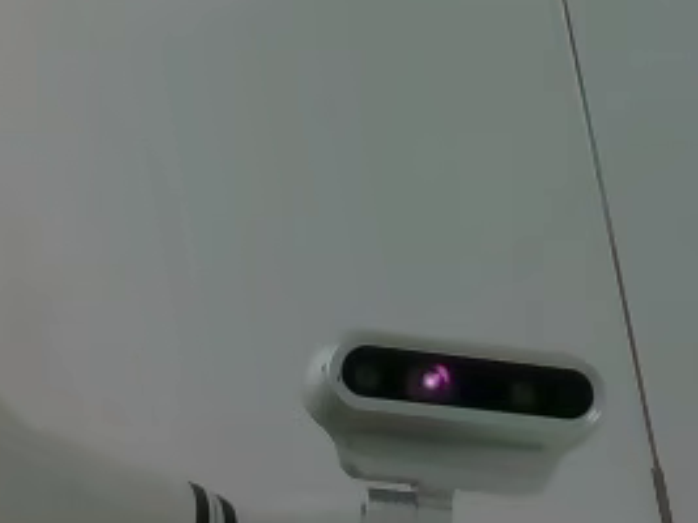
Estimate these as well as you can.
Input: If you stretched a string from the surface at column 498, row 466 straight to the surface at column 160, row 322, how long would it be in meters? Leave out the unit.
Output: 0.332
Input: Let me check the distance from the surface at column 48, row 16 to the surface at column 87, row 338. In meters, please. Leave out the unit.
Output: 0.174
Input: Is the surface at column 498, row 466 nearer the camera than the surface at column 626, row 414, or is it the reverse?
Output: surface at column 498, row 466
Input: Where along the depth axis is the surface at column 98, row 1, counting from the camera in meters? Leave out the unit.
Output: 0.863
